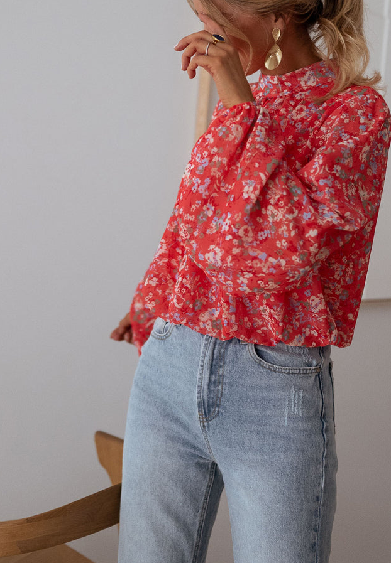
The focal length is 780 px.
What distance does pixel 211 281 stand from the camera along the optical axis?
49.2 inches

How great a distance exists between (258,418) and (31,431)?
966mm

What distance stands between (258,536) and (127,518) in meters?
0.26

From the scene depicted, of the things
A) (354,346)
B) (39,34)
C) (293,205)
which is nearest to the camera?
(293,205)

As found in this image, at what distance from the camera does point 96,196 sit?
195 centimetres

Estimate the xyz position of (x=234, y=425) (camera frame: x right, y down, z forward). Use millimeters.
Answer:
(59, 214, 1184)

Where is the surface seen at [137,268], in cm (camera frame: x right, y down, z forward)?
(-15, -3, 204)

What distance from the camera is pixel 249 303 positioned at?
1.20 meters

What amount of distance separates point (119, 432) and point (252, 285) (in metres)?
1.10

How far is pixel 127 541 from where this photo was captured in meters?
1.34

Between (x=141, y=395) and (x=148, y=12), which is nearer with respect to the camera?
(x=141, y=395)

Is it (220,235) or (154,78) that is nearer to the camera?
(220,235)

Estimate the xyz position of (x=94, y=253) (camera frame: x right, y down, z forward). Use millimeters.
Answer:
(-254, -72, 1973)

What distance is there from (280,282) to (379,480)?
163 cm

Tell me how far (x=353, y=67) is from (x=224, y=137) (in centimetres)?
26

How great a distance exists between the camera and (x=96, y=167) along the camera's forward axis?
6.34ft

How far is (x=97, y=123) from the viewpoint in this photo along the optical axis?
1.91 m

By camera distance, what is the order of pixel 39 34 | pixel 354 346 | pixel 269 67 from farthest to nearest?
pixel 354 346
pixel 39 34
pixel 269 67

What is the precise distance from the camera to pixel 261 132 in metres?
1.13

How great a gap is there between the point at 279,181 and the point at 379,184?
19 centimetres

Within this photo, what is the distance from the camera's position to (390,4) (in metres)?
2.22

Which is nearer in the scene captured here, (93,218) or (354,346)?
(93,218)

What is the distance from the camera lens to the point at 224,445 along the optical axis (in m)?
1.20
